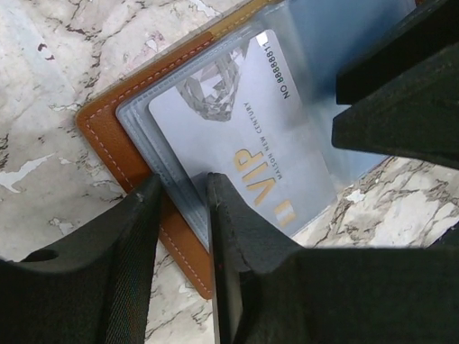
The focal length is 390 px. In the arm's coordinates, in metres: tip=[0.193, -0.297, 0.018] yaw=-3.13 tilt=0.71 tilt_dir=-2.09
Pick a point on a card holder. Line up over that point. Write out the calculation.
Card holder: at (333, 6)
Spot straight below the gripper: (183, 180)
Error right in the image ~ 0.066 m
Error up in the image ~ 0.065 m
Image right, in the arm's axes = (cos(yaw), sin(yaw)) = (cos(-3.13), sin(-3.13)) = (-1.000, -0.012)
Image up, in the arm's axes = (-sin(yaw), cos(yaw)) = (0.012, -1.000)
Move = error right * image right + error up * image up = 0.066 * (-1.000, -0.012) + 0.065 * (0.012, -1.000) = (-0.065, -0.066) m
Target = tip + move = (0.193, -0.297) + (-0.065, -0.066) = (0.128, -0.363) m
Distance to move = sqrt((-0.065)**2 + (-0.066)**2) = 0.093 m
Lined up to begin with (within 0.02 m)? 0.093 >= 0.02, so no
